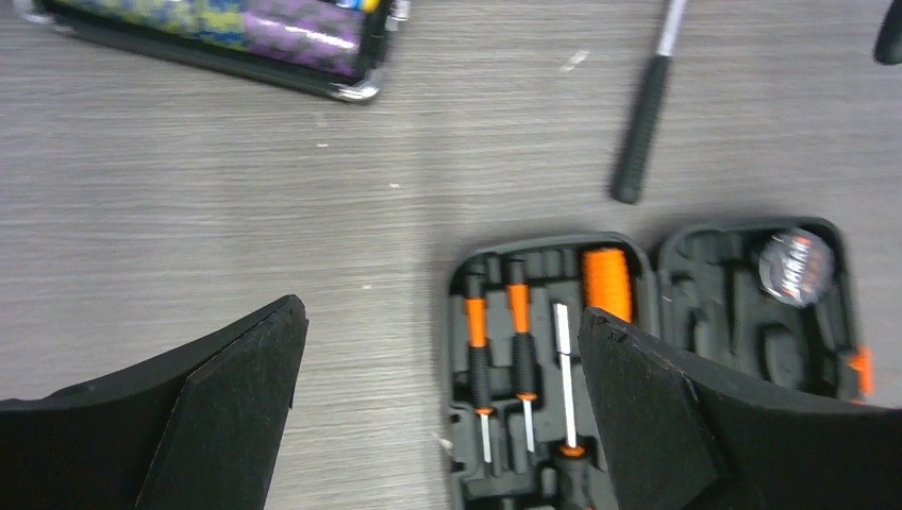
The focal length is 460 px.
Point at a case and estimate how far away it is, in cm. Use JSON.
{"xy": [787, 344], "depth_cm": 33.3}
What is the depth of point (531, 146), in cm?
33.0
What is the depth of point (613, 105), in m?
0.34
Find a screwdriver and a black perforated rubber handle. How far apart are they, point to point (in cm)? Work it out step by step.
Screwdriver: pixel (518, 289), depth ≈ 30.6 cm
Black perforated rubber handle: pixel (640, 135), depth ≈ 32.5 cm
Offset in the image plane ≈ 14.1 cm
Depth offset = 32.5 - 30.6 = 1.9 cm
Total distance = √(offset in the image plane² + depth offset²) = √(14.1² + 1.9²) = 14.2 cm
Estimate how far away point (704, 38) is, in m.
0.34
